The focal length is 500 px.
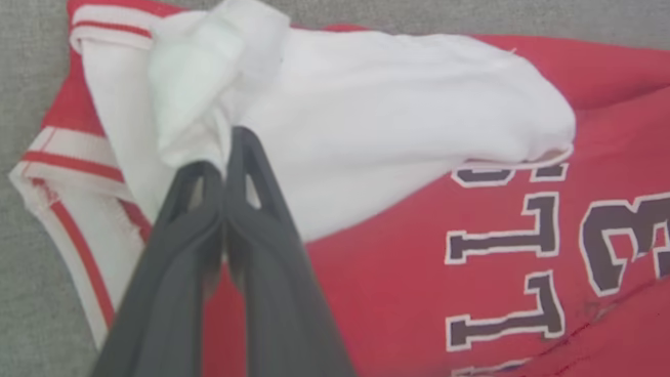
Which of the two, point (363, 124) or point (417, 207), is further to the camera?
point (417, 207)

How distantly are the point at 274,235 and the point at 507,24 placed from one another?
212 millimetres

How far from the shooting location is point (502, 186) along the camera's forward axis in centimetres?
23.3

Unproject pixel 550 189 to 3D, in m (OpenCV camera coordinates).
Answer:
(0.094, -0.001, 0.247)

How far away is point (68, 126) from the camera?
5.66 inches

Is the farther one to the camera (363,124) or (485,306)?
(485,306)

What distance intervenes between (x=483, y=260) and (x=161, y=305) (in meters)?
0.18

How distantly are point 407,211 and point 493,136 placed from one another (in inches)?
1.91

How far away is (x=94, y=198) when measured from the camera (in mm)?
148

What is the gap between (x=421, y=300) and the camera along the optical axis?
209 mm

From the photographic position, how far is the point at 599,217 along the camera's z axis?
0.852 feet

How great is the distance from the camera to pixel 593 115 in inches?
10.26

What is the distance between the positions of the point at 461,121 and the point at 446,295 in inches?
3.04

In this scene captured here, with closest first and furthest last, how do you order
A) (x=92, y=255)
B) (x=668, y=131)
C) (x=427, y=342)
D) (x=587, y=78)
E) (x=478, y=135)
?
(x=92, y=255) < (x=478, y=135) < (x=427, y=342) < (x=587, y=78) < (x=668, y=131)

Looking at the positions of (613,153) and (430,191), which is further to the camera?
(613,153)

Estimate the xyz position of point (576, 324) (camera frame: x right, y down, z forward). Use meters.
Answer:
(0.102, 0.057, 0.249)

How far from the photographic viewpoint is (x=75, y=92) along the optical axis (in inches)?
5.74

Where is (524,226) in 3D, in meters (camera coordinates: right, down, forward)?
(0.079, 0.015, 0.237)

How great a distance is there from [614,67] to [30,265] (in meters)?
0.27

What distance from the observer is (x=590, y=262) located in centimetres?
25.3

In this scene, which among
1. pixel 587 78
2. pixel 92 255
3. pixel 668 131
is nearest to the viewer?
pixel 92 255

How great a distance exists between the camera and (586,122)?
25.6cm

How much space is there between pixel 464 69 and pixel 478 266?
88mm
